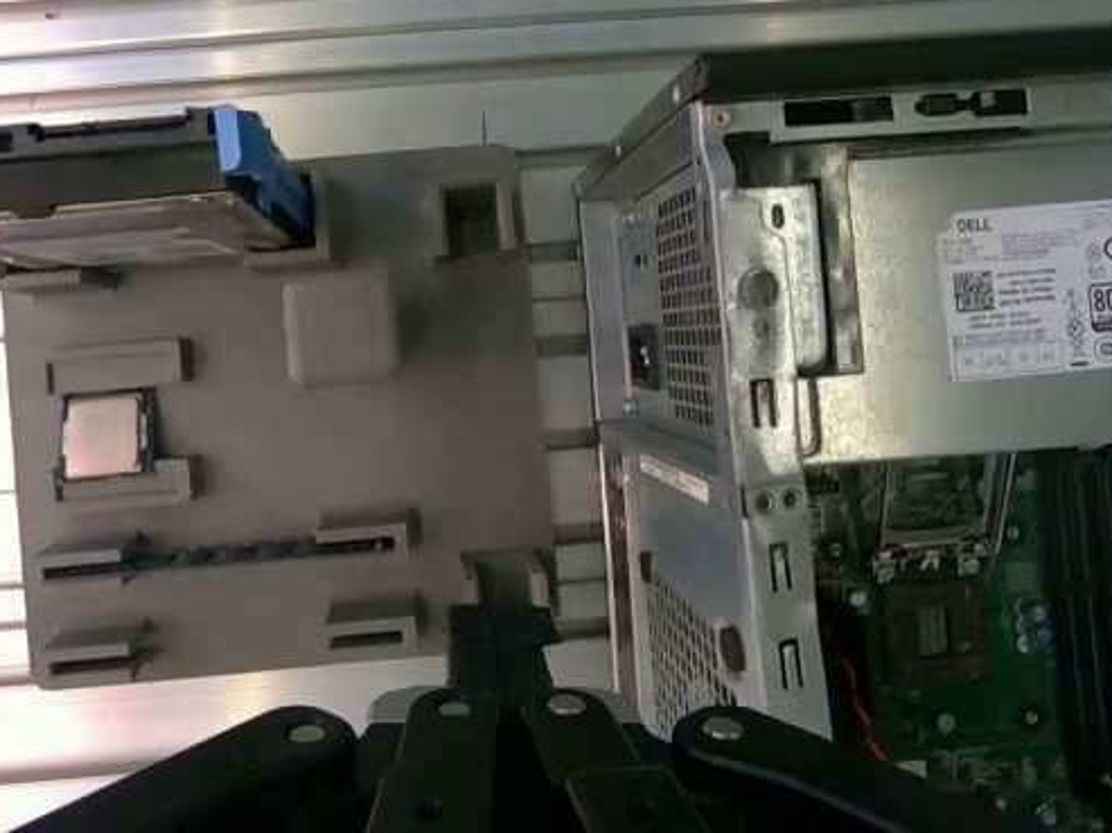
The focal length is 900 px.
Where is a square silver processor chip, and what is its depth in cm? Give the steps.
Location: (104, 427)
Edge pixels: (62, 436), (145, 436)
Size in the image = 145 - 62 = 83 px
True size: about 3.4 cm
Distance from the camera = focal length * true size / size in the image = 900 * 3.4 / 83 = 36.9 cm
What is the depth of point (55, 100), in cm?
37.9
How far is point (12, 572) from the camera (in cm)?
37.0
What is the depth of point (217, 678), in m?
0.369
